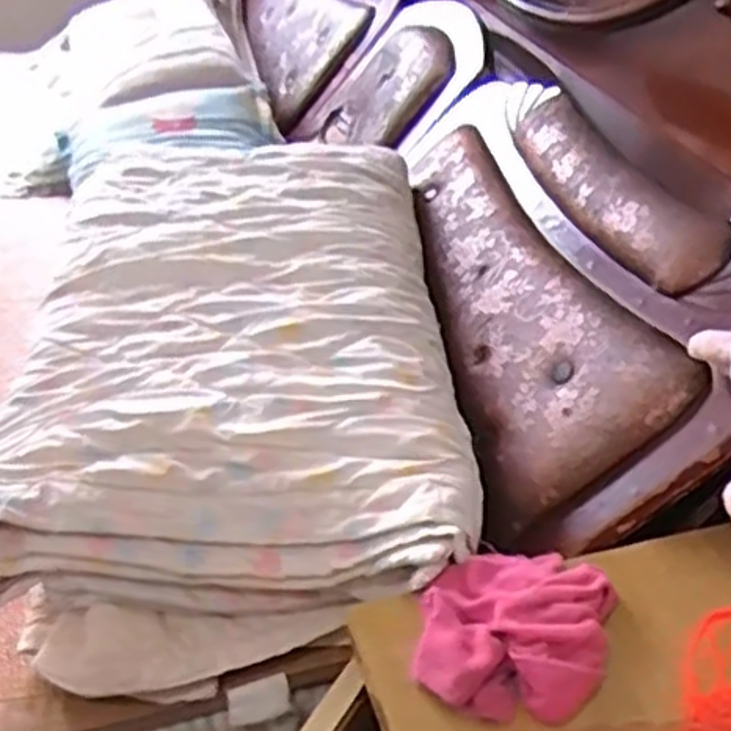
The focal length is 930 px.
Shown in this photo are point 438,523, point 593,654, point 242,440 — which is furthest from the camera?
point 242,440

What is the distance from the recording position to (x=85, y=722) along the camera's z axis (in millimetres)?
731

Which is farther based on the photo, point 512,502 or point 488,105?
point 488,105

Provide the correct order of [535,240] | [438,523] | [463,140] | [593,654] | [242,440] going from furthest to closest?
[463,140] → [535,240] → [242,440] → [438,523] → [593,654]

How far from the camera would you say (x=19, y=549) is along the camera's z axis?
70.1 cm

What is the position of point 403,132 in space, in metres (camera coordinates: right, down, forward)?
(0.055, -0.324, 1.331)

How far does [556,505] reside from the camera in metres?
0.782

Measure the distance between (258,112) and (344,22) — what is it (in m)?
0.258

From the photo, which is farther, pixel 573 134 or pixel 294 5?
pixel 294 5

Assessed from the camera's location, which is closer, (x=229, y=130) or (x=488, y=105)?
(x=488, y=105)

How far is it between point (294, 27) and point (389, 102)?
0.503 m

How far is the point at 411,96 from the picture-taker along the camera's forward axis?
1349 millimetres

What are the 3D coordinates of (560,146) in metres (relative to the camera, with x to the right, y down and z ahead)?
(0.215, -0.239, 1.031)

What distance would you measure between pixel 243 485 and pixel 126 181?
0.475m

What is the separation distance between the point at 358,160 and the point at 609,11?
1.268 feet

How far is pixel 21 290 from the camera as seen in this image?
1.417 meters

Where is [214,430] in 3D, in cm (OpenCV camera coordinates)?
(-12.1, 5.3, 75.7)

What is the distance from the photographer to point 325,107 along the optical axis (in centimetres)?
156.2

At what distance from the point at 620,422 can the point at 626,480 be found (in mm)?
51

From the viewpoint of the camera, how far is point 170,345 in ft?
2.784

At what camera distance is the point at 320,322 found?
845 millimetres

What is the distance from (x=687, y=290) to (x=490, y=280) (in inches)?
8.78

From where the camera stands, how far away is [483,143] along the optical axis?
46.18 inches
